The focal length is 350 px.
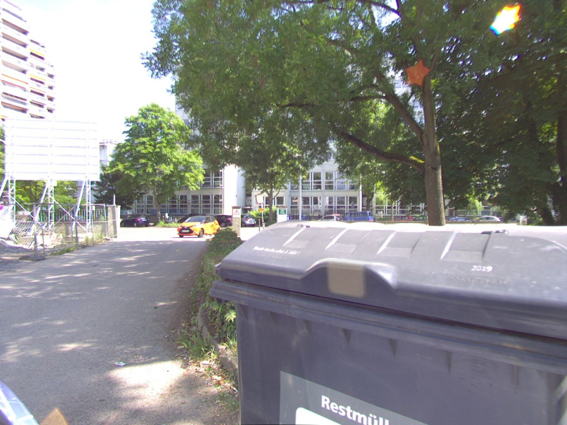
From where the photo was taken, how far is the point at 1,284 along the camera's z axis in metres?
8.07

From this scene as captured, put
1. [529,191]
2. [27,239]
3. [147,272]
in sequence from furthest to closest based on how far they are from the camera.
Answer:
[27,239]
[529,191]
[147,272]

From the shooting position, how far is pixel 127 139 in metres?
40.8

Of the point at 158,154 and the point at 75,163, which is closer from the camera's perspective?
the point at 75,163

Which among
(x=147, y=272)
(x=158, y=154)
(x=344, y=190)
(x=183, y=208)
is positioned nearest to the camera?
(x=147, y=272)

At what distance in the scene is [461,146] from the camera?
14041 mm

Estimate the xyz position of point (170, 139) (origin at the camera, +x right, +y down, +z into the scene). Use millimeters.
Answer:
(-14153, -8864, 43916)

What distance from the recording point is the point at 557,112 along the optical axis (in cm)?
1208

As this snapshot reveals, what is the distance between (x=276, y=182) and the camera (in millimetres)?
17565

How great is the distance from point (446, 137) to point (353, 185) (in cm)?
4023

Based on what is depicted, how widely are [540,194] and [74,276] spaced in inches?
624

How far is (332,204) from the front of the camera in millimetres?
58563

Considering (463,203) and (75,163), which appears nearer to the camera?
(463,203)

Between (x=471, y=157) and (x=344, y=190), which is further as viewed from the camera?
(x=344, y=190)

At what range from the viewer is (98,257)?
13.3 m

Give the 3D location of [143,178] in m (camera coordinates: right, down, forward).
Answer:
(-15.10, -3.57, 37.87)

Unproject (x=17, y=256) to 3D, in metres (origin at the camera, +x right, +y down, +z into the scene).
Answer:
(-10.07, 1.62, 13.22)

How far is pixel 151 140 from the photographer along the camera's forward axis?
1513 inches

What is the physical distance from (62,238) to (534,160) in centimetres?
2122

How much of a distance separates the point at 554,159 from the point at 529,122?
177cm

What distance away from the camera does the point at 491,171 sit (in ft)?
44.9

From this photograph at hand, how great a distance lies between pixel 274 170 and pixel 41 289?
469 inches

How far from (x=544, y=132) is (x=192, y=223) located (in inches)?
792
